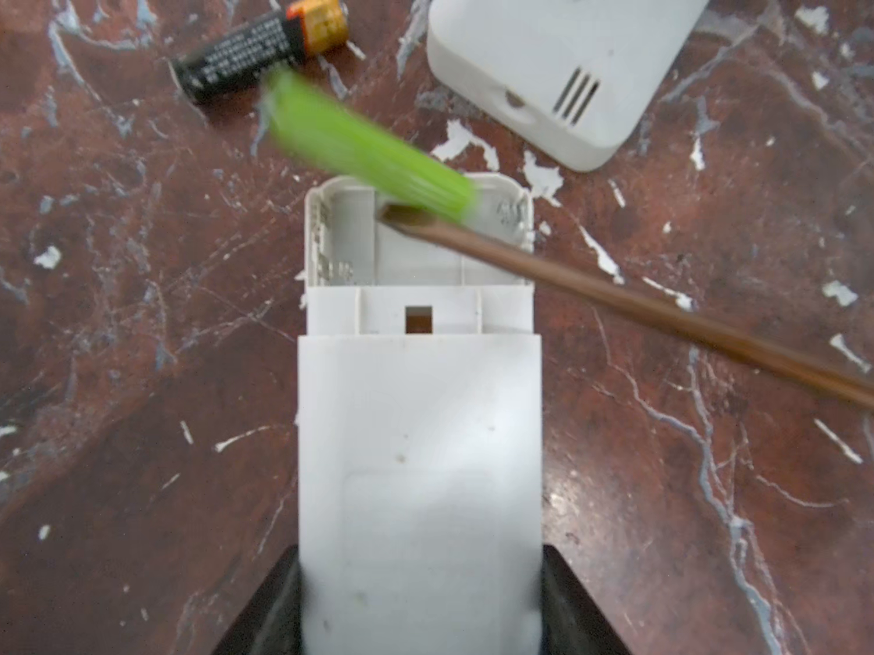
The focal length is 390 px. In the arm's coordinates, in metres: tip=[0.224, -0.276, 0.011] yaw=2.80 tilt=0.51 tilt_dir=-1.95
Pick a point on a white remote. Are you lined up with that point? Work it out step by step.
White remote: at (417, 435)
Going straight down, the gripper lands at: (422, 574)
Offset right in the image ≈ -0.001 m
Offset up in the image ≈ 0.033 m
Image right, in the arm's axes = (cos(yaw), sin(yaw)) = (cos(2.80), sin(2.80)) = (-0.942, 0.335)
Image up, in the arm's axes = (-sin(yaw), cos(yaw)) = (-0.335, -0.942)
Move = offset right · image right + offset up · image up = -0.001 · (-0.942, 0.335) + 0.033 · (-0.335, -0.942) = (-0.010, -0.031) m
Target = tip + move = (0.224, -0.276) + (-0.010, -0.031) = (0.214, -0.307) m
Distance to move = √((-0.010)² + (-0.031)²) = 0.033 m
Lined up (within 0.02 m)? 0.033 ≥ 0.02, so no
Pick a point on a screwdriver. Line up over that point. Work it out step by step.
Screwdriver: at (656, 314)
Going straight down, the gripper lands at: (422, 574)
Offset right in the image ≈ 0.060 m
Offset up in the image ≈ 0.058 m
Image right, in the arm's axes = (cos(yaw), sin(yaw)) = (cos(2.80), sin(2.80)) = (-0.942, 0.335)
Image up, in the arm's axes = (-sin(yaw), cos(yaw)) = (-0.335, -0.942)
Move = offset right · image right + offset up · image up = 0.060 · (-0.942, 0.335) + 0.058 · (-0.335, -0.942) = (-0.076, -0.035) m
Target = tip + move = (0.224, -0.276) + (-0.076, -0.035) = (0.148, -0.311) m
Distance to move = √((-0.076)² + (-0.035)²) = 0.084 m
Lined up already (within 0.02 m)? 0.084 ≥ 0.02, so no
